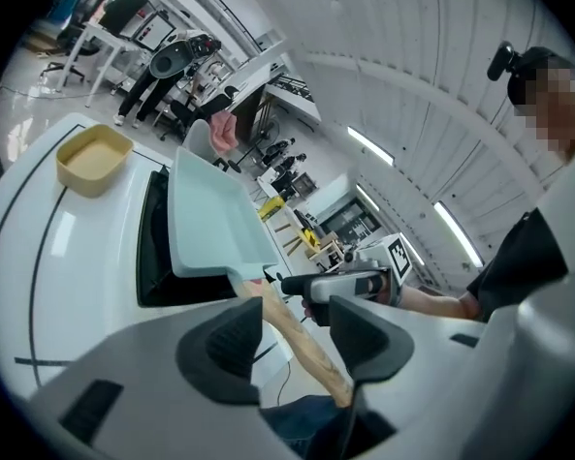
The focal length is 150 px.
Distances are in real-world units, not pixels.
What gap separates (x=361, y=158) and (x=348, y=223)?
2.178m

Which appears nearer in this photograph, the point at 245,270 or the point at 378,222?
the point at 245,270

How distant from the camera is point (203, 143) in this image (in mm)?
951

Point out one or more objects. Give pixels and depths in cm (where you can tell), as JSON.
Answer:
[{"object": "handle", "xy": [345, 288], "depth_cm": 13.3}, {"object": "stove", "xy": [154, 242]}]

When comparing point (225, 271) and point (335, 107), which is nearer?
point (225, 271)

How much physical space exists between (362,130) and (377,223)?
3.119 m

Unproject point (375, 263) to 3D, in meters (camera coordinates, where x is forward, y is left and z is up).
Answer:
(0.184, -0.124, -0.049)

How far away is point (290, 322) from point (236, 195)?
0.867 feet

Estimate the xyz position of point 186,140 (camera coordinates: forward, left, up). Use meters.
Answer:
(0.724, 0.630, 0.546)

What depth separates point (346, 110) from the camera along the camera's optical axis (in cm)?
260.4

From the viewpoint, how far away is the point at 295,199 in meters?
4.632

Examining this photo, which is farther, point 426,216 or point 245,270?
point 426,216

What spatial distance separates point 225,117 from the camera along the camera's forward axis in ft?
6.802

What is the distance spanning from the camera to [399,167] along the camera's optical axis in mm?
2433

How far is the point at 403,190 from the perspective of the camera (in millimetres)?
2837

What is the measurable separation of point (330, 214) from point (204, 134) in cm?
459.0

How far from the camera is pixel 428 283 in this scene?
152.53 inches

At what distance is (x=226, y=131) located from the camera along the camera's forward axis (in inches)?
85.27
